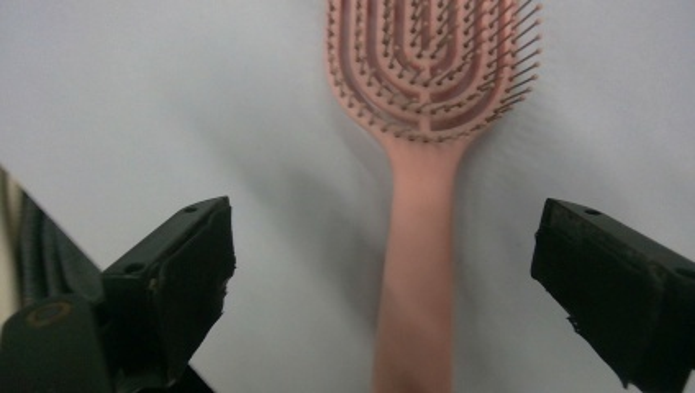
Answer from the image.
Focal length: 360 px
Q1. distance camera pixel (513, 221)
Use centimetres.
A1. Looks like 13.9 centimeters.

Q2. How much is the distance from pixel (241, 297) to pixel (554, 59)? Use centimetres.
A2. Roughly 15.3 centimeters in a straight line.

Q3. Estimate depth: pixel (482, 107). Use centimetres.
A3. 12.1 centimeters.

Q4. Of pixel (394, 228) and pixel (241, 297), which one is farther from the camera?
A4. Pixel (241, 297) is further.

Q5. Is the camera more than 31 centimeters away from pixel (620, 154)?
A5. No

